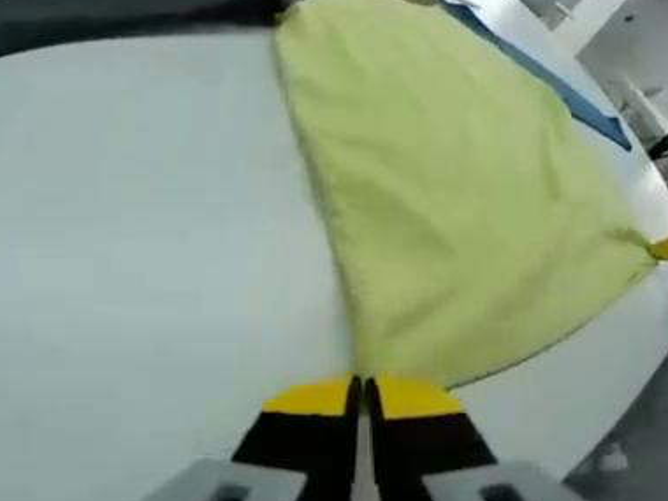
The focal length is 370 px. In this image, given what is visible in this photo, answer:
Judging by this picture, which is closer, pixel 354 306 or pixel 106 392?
pixel 106 392

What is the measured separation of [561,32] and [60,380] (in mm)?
4747

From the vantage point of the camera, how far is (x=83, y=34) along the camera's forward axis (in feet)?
0.50

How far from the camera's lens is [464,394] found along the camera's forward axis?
143 mm

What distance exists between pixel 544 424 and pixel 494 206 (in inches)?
5.16

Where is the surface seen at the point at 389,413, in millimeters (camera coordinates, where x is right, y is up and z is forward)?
(13, -42, 88)

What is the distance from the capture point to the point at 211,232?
136mm

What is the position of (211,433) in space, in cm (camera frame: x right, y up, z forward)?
(-3.9, -5.8, 10.3)

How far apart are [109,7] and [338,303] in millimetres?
227

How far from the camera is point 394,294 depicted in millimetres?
152

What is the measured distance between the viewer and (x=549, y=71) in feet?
1.55

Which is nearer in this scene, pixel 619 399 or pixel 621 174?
pixel 619 399

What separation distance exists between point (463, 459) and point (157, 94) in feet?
0.62

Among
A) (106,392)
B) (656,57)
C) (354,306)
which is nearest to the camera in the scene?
(106,392)

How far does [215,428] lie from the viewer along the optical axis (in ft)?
0.34

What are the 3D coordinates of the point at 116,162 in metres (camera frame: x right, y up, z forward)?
(-0.091, 0.034, 0.131)

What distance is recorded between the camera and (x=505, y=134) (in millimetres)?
266

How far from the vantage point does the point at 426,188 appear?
0.19 m

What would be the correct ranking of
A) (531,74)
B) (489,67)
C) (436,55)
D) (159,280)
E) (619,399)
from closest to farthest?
(159,280) < (619,399) < (436,55) < (489,67) < (531,74)

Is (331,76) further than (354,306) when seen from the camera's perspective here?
Yes

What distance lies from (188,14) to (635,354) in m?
0.41

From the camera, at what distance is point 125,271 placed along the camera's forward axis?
0.12 meters

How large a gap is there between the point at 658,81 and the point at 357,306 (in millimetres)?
5242
